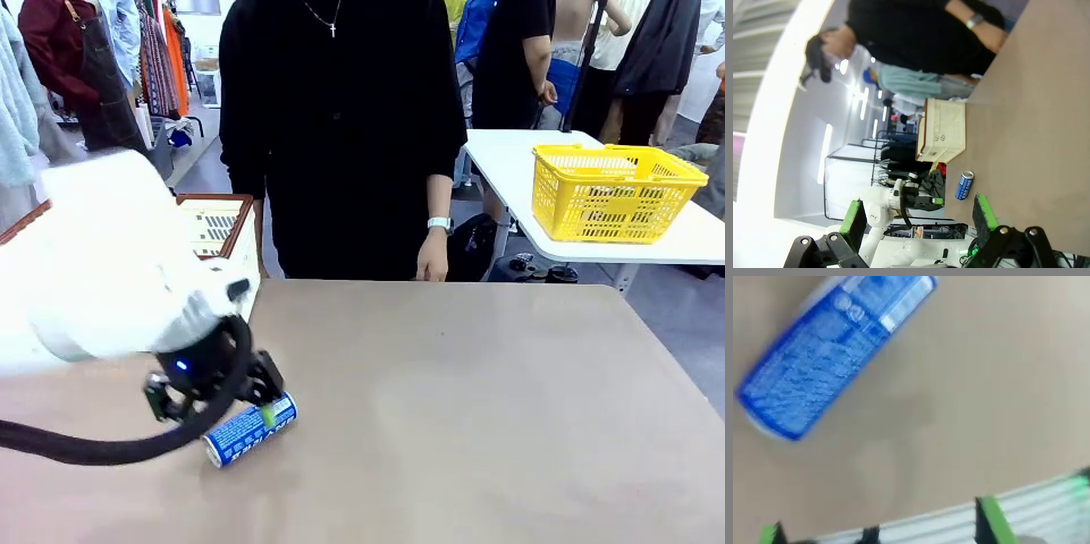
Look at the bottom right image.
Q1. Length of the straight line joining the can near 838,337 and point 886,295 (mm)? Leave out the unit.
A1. 35

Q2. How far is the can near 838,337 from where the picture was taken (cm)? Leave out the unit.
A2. 18.4

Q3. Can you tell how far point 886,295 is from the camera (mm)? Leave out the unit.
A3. 185

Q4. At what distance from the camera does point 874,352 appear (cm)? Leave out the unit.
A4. 19.9

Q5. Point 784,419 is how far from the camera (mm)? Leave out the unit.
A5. 187

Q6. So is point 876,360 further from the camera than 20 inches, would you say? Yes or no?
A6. No.

